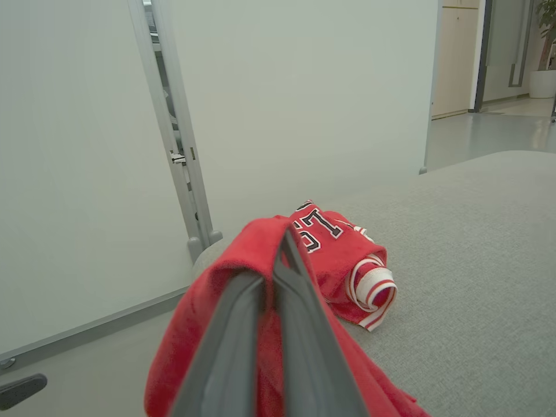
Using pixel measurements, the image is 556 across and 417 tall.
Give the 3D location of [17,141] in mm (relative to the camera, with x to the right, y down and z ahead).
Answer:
(-553, -142, 554)

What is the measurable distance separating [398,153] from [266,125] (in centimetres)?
55.9

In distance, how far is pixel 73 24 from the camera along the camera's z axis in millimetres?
541

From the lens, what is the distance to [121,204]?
0.694m

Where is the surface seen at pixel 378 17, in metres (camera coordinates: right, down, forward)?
(0.308, -0.586, 0.873)

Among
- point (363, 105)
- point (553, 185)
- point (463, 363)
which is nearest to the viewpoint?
point (463, 363)

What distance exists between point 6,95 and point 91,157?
19.4cm

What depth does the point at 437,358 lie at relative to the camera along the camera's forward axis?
0.281 meters

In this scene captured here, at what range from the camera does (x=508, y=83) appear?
351.1cm

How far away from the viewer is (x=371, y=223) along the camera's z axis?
521mm

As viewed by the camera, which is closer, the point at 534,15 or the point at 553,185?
the point at 553,185

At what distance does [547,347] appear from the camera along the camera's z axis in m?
0.285

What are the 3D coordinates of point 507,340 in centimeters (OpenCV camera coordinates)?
(23.2, 13.4, 29.3)

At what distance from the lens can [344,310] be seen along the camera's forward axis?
12.65 inches

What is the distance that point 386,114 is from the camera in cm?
100.7

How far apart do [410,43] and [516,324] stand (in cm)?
96.1

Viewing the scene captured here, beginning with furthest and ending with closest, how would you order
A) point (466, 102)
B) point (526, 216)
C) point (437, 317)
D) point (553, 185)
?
point (466, 102)
point (553, 185)
point (526, 216)
point (437, 317)

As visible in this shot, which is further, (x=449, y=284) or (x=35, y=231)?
(x=35, y=231)

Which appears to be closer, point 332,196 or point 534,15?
point 332,196

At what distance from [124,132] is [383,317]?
65.9 centimetres

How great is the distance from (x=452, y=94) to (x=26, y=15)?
358.3 cm

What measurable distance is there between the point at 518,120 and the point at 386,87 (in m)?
2.687

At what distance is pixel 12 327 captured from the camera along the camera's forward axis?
0.649m
